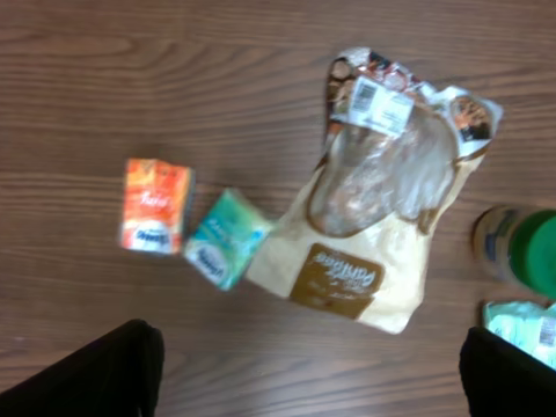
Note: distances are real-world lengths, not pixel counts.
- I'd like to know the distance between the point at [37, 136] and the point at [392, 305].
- approx. 34.8 cm
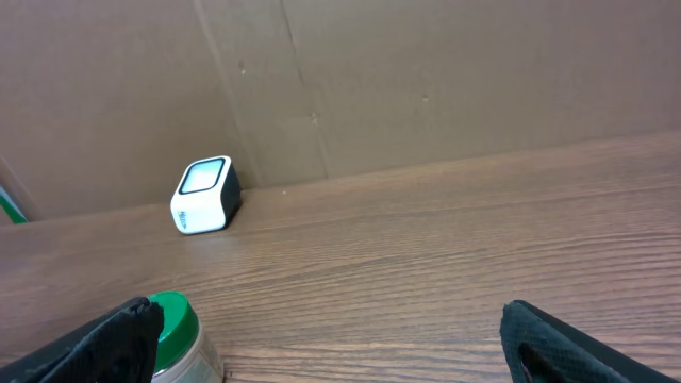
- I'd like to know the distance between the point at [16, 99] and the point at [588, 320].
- approx. 101.3 cm
